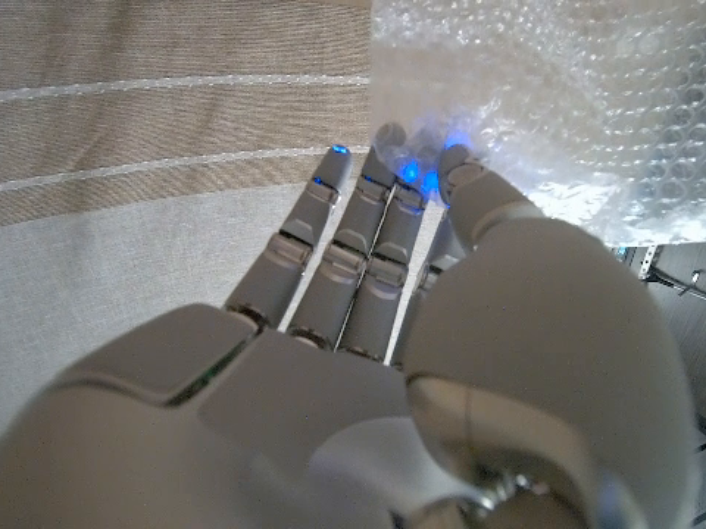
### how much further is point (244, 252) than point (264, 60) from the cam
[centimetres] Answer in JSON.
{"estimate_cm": 10.9}

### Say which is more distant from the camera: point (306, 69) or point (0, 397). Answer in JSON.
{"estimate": "point (0, 397)"}

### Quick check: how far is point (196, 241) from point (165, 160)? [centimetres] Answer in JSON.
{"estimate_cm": 13.3}

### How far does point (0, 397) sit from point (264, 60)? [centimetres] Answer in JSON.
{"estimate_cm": 73.2}

